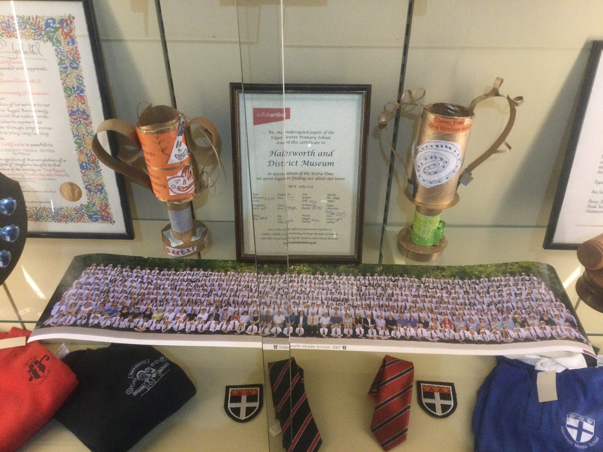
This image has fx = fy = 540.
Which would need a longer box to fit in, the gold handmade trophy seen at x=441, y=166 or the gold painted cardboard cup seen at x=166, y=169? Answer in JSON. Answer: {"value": "gold handmade trophy"}
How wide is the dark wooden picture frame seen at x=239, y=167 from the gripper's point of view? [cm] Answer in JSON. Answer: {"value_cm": 22.6}
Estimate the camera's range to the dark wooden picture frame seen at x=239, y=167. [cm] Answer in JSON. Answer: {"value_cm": 93.9}
